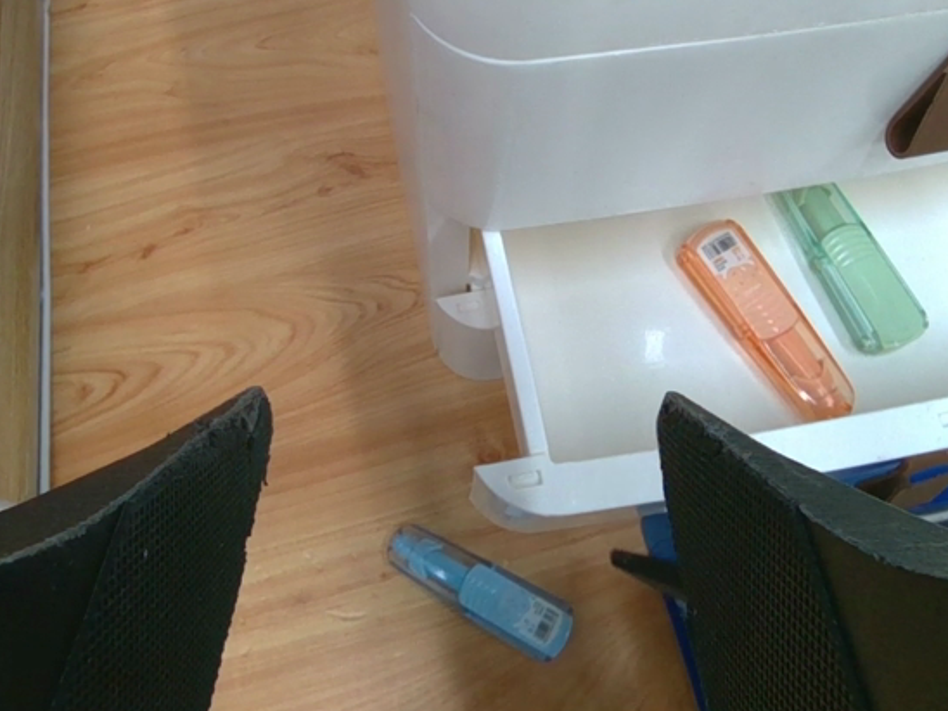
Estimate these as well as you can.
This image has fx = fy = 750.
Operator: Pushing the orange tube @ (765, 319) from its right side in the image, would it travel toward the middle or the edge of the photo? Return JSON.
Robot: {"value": "the middle"}
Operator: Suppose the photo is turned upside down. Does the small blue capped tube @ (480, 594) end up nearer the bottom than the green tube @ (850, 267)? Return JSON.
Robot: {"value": "no"}
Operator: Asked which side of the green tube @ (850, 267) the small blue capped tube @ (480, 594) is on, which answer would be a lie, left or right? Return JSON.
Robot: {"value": "right"}
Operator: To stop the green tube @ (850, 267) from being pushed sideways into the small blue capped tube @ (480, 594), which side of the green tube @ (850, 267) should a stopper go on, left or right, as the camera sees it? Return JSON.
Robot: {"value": "left"}
